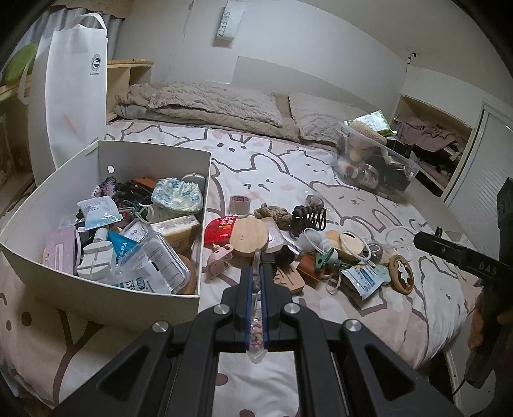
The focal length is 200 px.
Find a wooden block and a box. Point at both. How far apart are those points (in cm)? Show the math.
Wooden block: pixel (250, 233), depth ≈ 31.9 cm
Box: pixel (109, 306), depth ≈ 12.9 cm
Difference in the image plane ≈ 13.5 cm
Depth difference = 31.9 - 12.9 = 19.0 cm
Total distance = sqrt(difference in the image plane^2 + depth difference^2) = sqrt(13.5^2 + 19.0^2) = 23.3 cm
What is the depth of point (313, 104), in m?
1.00
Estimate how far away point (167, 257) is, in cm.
20.2
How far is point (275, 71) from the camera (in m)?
1.02
